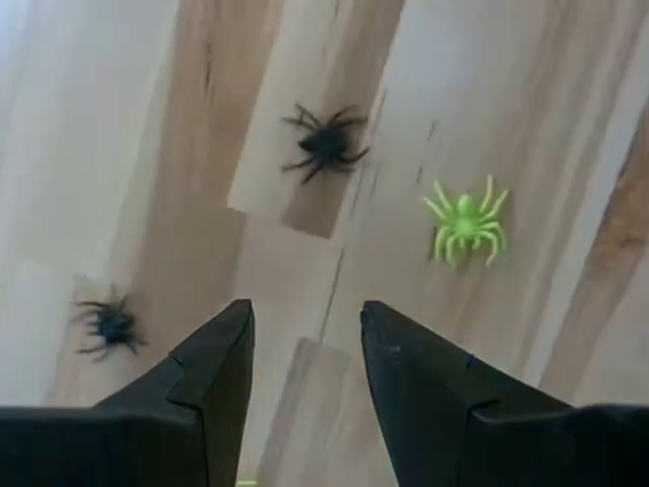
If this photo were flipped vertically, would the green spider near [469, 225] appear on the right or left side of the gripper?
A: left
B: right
B
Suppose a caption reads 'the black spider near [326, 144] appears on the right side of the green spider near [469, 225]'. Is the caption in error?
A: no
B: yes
B
